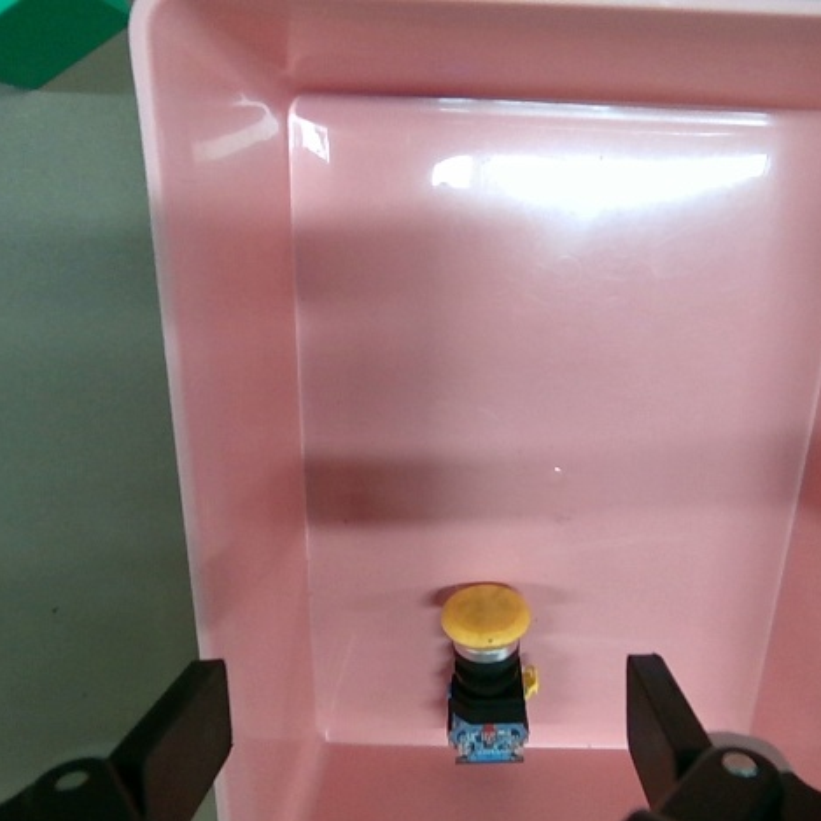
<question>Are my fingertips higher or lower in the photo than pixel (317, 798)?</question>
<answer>higher</answer>
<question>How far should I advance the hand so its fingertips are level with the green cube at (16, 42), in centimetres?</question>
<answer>approximately 7.3 cm</answer>
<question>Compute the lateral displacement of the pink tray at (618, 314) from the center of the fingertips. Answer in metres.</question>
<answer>0.071 m right</answer>
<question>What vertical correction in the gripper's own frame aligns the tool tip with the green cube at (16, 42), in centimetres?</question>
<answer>17.4 cm up</answer>
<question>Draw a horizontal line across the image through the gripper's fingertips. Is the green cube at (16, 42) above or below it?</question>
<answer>above</answer>
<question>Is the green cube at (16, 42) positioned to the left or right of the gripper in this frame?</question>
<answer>left</answer>
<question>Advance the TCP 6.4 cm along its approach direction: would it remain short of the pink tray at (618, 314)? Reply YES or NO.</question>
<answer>YES</answer>
